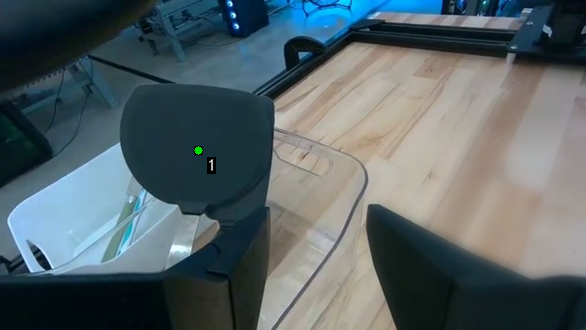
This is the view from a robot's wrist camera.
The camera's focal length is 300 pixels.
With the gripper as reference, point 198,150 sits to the left.
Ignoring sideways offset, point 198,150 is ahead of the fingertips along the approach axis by 14.9 centimetres.
